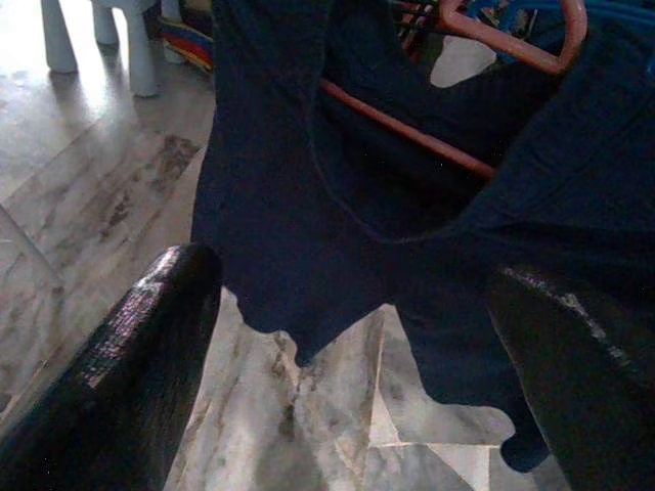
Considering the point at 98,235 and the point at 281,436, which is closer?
the point at 281,436

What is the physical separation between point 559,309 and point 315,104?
18.7 cm

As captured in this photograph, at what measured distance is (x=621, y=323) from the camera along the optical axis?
6.9cm

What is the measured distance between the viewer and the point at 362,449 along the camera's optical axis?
2.494 ft

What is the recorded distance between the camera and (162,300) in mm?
71

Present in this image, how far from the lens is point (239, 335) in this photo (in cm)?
83.8

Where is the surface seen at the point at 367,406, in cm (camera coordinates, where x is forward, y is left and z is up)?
(81.0, -7.2, -31.7)

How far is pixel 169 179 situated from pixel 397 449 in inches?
31.66

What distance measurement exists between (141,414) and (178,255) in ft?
0.109

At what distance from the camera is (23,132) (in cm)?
102.6

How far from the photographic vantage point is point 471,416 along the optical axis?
0.846 m

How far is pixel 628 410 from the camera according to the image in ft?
0.198

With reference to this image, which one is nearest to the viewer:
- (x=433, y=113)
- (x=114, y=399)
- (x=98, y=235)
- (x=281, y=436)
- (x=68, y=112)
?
(x=114, y=399)

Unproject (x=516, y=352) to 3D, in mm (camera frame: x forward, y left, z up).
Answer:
(88, -40, -23)

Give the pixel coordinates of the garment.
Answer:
(338, 206)

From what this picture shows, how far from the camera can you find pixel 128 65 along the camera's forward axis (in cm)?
114.0

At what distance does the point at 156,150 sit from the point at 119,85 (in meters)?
0.289
